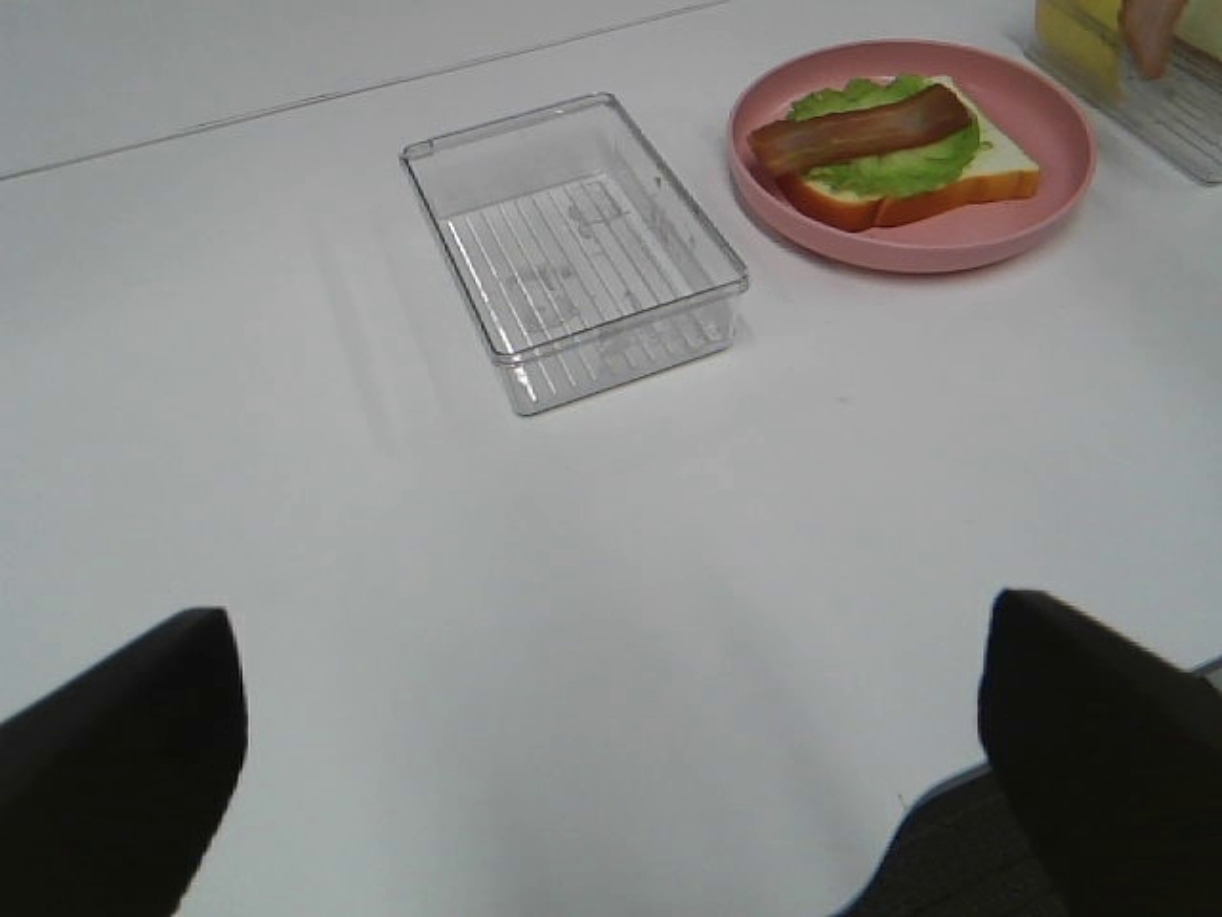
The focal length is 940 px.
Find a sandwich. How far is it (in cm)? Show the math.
Position in the image: (867, 153)
Endpoints: (771, 175), (995, 126)
Span in pixels = √((995 - 771)² + (175 - 126)²) = 229 px
Real span ≈ 13.9 cm
Depth = focal length · real span / span in pixels = 940 · 13.9 / 229 = 57.1 cm
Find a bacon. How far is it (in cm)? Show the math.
Position in the image: (927, 115)
Endpoints: (755, 154), (963, 106)
Span in pixels = √((963 - 755)² + (154 - 106)²) = 213 px
Real span ≈ 12.7 cm
Depth = focal length · real span / span in pixels = 940 · 12.7 / 213 = 56.0 cm
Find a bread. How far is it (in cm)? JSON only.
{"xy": [999, 172], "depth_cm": 53.9}
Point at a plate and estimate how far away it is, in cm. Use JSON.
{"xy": [969, 237], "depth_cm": 53.4}
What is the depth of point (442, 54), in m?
0.709
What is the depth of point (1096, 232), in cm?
54.0
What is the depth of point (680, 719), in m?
0.367
